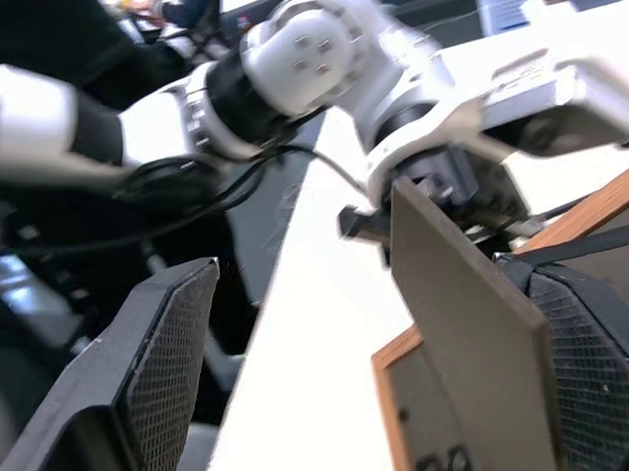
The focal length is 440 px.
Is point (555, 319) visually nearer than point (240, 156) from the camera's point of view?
Yes

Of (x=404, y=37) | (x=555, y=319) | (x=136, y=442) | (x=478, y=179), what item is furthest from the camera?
(x=404, y=37)

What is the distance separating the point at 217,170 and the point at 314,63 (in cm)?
11.1

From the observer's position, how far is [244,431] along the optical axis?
292mm

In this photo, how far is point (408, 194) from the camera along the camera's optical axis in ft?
0.347

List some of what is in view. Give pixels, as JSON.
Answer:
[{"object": "swung-out stand", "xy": [469, 318]}]

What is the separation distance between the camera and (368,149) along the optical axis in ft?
0.830

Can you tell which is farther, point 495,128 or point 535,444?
point 495,128

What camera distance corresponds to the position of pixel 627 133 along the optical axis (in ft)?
0.554

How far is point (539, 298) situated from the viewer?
8.6 centimetres

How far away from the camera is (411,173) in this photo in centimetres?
19.9

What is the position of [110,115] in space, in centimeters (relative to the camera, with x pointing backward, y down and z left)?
(-28.7, -8.0, 13.5)

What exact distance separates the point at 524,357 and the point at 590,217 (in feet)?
0.351

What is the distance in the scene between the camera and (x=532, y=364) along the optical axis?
70mm

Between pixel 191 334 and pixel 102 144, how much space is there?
0.232m

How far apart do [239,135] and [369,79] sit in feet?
0.306

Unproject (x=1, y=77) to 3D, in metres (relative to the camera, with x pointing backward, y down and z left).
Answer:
(-0.239, -0.088, 0.174)

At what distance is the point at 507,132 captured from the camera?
179mm
